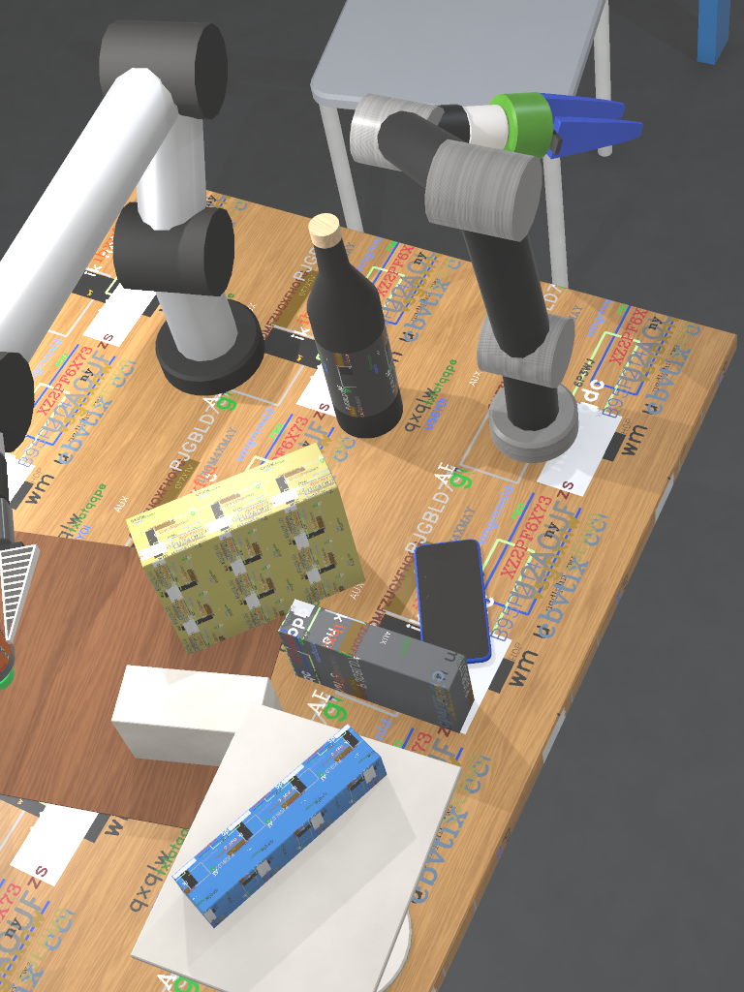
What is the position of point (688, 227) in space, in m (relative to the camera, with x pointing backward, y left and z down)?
(-2.907, -0.590, -0.501)

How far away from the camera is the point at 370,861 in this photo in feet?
4.109

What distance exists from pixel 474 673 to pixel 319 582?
184mm

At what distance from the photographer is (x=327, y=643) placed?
4.864 feet

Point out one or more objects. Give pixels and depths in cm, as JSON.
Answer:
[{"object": "box", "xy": [248, 548], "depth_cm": 150.1}]

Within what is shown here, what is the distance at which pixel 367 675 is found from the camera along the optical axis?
149.3 centimetres

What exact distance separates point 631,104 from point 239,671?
1.913 meters

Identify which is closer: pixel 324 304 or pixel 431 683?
pixel 431 683

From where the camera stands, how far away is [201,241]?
63.83 inches

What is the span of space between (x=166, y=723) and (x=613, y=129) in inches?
31.65

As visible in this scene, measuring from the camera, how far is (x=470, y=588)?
1594 mm

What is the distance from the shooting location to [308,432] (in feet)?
5.725

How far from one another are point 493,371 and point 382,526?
0.688ft

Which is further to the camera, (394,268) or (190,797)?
(394,268)

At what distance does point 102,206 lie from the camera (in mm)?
1513

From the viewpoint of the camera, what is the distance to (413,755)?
1.298 metres

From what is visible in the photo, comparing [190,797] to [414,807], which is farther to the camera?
[190,797]

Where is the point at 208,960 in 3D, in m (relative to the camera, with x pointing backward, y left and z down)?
(-1.227, 0.128, 0.365)
